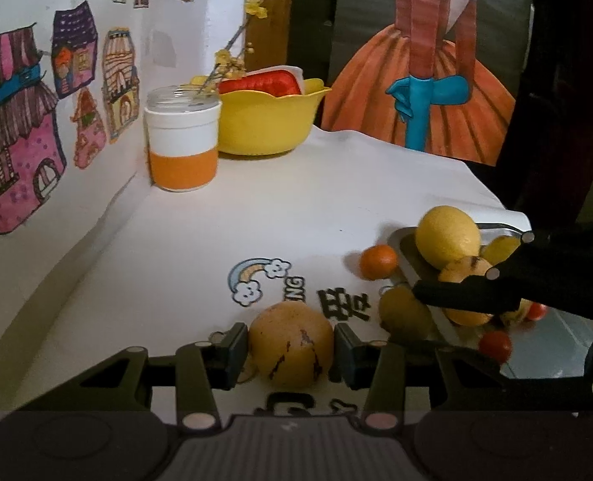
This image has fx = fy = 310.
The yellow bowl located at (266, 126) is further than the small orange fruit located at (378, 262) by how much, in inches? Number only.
5.3

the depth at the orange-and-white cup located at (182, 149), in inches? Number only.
11.4

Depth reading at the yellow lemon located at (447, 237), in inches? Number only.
8.7

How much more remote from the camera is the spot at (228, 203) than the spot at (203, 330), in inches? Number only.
5.0

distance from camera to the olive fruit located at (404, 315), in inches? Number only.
6.1

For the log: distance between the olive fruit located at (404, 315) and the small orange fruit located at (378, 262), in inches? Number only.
2.7

